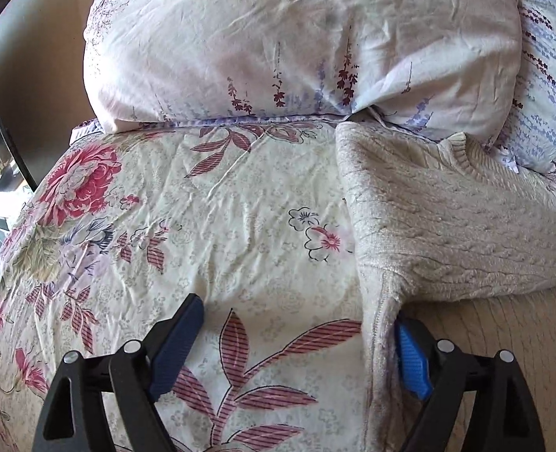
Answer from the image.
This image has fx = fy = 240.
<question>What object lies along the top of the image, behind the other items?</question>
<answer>A white floral pillow</answer>
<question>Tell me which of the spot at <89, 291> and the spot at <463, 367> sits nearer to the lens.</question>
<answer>The spot at <463, 367></answer>
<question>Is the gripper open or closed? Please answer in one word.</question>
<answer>Open</answer>
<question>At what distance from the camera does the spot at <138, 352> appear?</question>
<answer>About 64 millimetres</answer>
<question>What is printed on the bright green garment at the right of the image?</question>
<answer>The garment at the right is not bright green but beige, and no print is visible on it.</answer>
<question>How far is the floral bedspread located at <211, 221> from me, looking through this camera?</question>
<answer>About 150 millimetres</answer>
